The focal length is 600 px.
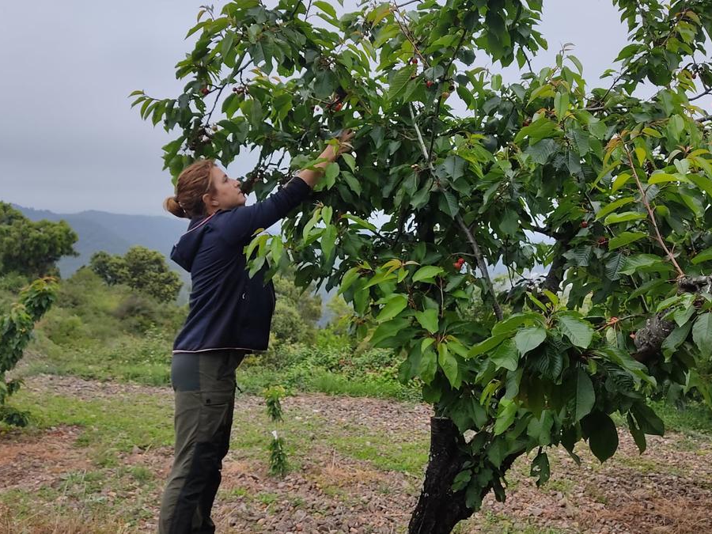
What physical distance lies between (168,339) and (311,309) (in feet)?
9.61

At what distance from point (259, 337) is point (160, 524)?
756 millimetres

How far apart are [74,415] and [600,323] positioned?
5.84 m

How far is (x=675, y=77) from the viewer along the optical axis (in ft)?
7.93

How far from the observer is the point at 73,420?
5.77m

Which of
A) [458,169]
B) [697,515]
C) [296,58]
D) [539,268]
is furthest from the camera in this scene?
[697,515]

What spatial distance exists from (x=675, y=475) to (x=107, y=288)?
12328 millimetres

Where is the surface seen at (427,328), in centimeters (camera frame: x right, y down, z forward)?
(18, 16, 150)

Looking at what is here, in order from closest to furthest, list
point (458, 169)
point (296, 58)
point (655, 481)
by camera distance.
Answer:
point (458, 169) < point (296, 58) < point (655, 481)

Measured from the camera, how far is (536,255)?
250cm

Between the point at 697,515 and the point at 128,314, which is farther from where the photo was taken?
the point at 128,314

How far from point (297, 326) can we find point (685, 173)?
959 cm

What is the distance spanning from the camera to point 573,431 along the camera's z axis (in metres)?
1.28

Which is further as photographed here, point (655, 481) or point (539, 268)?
point (655, 481)

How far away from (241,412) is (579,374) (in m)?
5.81

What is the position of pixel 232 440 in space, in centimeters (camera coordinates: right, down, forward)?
(-108, 152, 530)

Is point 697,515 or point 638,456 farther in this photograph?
point 638,456

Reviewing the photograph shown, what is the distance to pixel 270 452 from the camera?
4.81 meters

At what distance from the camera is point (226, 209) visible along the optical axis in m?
2.42

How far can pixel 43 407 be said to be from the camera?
6.30 metres

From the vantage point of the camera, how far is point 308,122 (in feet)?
7.08

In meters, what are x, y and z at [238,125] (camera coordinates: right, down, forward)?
(-0.40, -0.48, 2.05)

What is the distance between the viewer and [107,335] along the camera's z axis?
11.2 m
